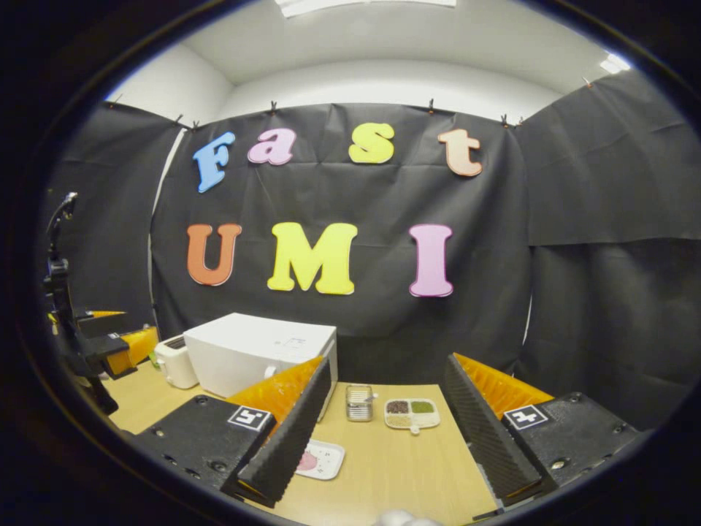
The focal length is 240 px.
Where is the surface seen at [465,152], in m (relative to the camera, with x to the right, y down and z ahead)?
(0.543, -0.628, 0.927)

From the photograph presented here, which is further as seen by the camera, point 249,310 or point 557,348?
point 249,310

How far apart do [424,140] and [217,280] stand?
4.130ft

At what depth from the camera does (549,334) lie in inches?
26.36

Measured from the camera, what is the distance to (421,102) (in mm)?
969

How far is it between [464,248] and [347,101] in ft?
3.56

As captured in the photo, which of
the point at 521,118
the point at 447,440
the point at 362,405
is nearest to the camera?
the point at 447,440

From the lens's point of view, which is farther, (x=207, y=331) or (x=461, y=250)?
(x=461, y=250)

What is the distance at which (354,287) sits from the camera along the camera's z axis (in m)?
0.95

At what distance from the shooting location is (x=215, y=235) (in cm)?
100.9

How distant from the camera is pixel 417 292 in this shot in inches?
36.04

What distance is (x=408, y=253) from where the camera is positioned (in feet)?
3.08

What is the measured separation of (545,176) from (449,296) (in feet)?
2.62

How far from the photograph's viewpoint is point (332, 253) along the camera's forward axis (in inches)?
37.99

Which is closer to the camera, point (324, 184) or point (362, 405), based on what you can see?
point (362, 405)

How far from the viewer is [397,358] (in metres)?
0.91

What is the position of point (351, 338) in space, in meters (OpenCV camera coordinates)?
(-0.001, 0.356, 0.930)

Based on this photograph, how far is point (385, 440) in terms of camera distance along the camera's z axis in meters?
0.44

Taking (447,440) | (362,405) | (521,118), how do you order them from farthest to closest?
(521,118) → (362,405) → (447,440)

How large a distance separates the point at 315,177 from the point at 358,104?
1.851 feet

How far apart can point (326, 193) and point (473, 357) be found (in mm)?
1072

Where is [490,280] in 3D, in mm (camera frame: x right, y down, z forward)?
(606, 83, 887)

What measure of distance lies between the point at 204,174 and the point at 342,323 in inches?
44.85
